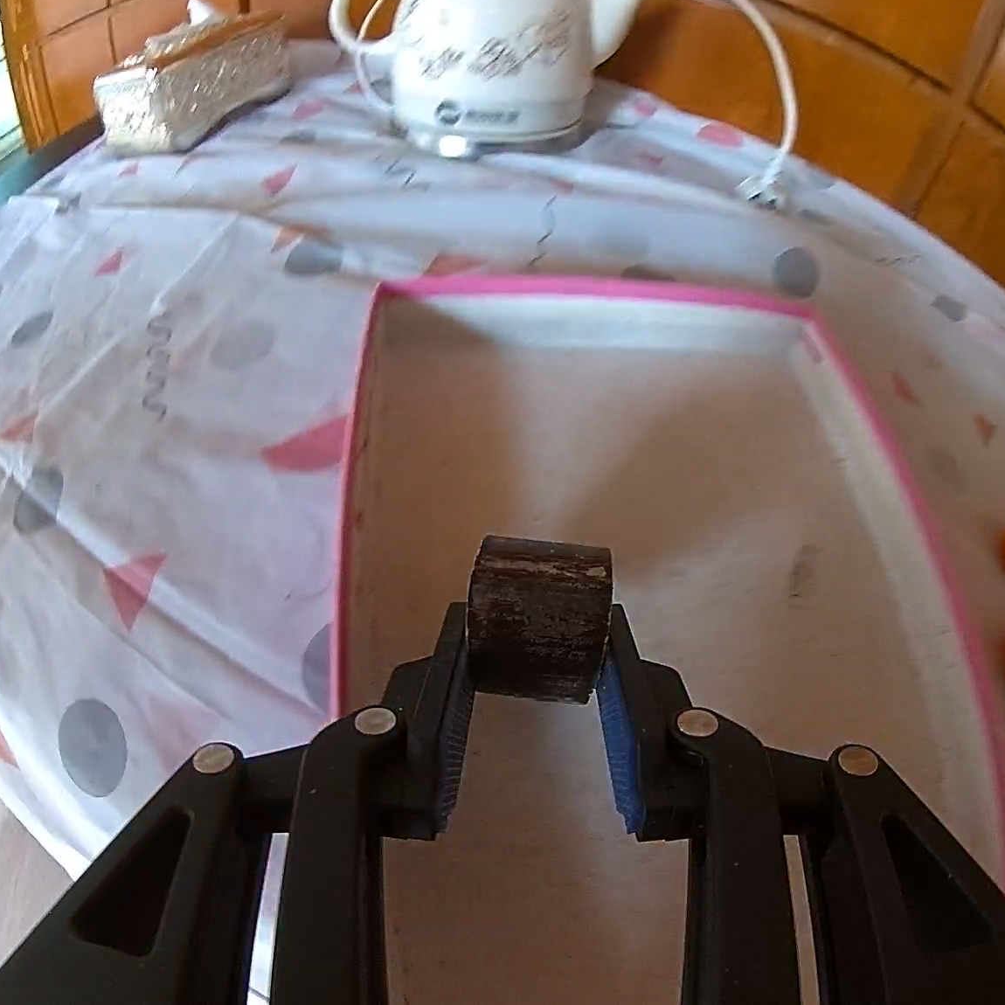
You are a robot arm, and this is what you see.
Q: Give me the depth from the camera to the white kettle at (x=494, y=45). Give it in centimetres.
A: Around 25.5 cm
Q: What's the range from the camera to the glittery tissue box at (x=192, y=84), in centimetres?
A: Around 28.9 cm
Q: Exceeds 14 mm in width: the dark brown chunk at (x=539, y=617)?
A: Yes
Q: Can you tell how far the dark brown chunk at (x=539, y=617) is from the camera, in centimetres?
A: Around 10.0 cm
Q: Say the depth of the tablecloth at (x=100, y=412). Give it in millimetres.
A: Around 171 mm
